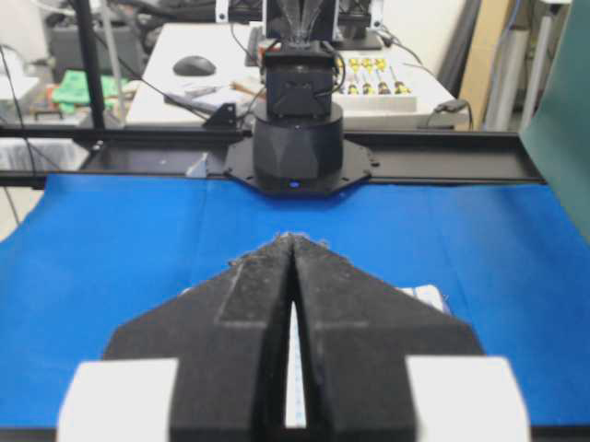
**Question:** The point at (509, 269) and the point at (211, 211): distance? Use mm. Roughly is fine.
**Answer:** 357 mm

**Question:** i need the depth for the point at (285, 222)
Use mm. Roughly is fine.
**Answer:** 730 mm

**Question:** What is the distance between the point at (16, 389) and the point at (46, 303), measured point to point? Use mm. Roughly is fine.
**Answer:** 112 mm

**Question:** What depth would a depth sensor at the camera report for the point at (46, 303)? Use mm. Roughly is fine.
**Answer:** 583 mm

